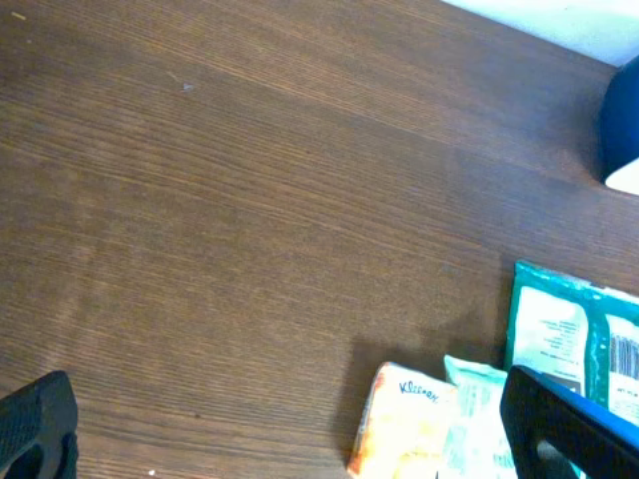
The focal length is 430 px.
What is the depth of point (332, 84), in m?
0.36
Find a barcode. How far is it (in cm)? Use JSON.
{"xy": [626, 359], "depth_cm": 34.2}
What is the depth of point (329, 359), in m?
0.30
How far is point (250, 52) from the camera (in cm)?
34.7
